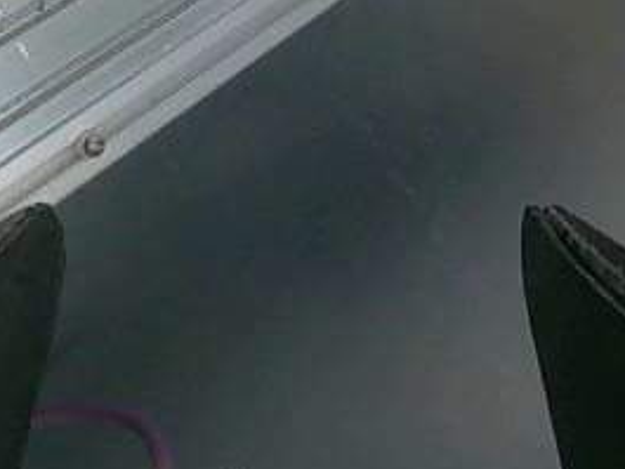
Which object lies further away from the lens, point [461, 439] or point [307, 100]? Answer: Given point [461, 439] and point [307, 100], the farther one from the lens is point [461, 439].
What's the depth to point [553, 55]? Measure in mm. A rough figure will do. Answer: Relative to the camera, point [553, 55] sits at a depth of 584 millimeters.
distance point [442, 5] and point [345, 324]
Measure in mm. A rough figure will do. Answer: Taking depth into account, point [442, 5] and point [345, 324] are 187 millimeters apart.
Find the depth of point [345, 324]. Measure in mm. A rough figure will do. Answer: The distance between the camera and point [345, 324] comes out to 524 millimeters.
Can you tell how far point [442, 5] is from the camera? Measure in mm. A rough figure will do. Answer: The distance from the camera to point [442, 5] is 518 millimeters.
